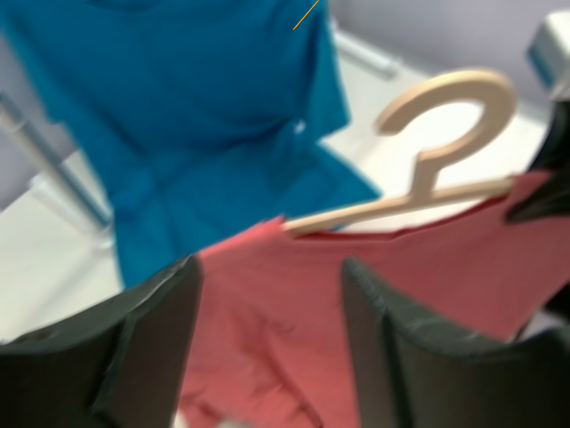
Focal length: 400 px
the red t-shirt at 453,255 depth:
35.6 cm
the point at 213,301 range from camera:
37.9 cm
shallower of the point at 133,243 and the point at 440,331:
the point at 440,331
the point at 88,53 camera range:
50.7 cm
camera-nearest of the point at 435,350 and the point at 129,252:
the point at 435,350
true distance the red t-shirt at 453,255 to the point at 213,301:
22.5 cm
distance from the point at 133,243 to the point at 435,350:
58.5 cm
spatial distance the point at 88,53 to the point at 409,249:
46.1 cm
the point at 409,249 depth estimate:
33.5 cm
